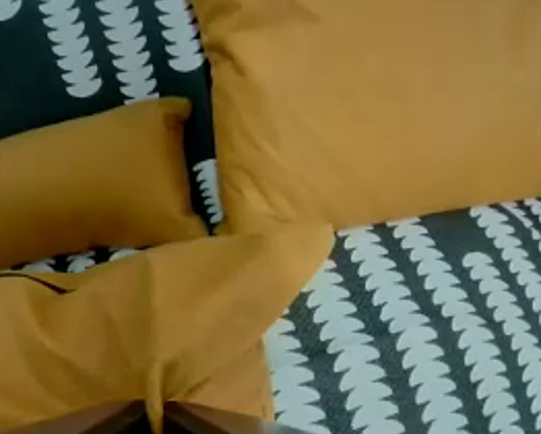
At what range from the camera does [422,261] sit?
14.02 inches

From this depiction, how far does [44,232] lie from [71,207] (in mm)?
48

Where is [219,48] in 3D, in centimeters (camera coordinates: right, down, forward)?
(-3.8, -15.0, 26.3)

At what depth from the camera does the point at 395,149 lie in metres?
0.319

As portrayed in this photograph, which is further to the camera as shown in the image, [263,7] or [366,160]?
[366,160]

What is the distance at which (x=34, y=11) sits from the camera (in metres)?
0.263

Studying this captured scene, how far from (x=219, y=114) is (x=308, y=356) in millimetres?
239

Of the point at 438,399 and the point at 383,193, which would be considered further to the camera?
the point at 383,193

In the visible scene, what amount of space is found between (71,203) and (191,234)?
13.9 cm

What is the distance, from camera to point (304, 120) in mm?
284

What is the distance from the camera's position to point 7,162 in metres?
0.270

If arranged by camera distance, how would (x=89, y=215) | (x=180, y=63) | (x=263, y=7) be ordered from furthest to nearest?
(x=180, y=63)
(x=89, y=215)
(x=263, y=7)

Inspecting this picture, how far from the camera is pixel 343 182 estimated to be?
0.321 m

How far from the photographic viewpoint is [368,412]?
0.819 ft

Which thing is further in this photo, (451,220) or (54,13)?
(451,220)

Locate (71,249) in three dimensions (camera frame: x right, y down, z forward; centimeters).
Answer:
(-23.3, 3.6, 31.6)

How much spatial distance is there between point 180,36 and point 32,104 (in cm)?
20.9

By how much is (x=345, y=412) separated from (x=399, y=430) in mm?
52

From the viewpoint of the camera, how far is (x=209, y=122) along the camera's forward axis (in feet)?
1.354

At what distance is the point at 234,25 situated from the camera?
248 millimetres

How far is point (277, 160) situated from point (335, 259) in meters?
0.129

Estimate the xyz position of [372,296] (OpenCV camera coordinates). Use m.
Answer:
(0.106, 0.079, 0.323)

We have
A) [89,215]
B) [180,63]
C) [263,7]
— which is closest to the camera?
[263,7]
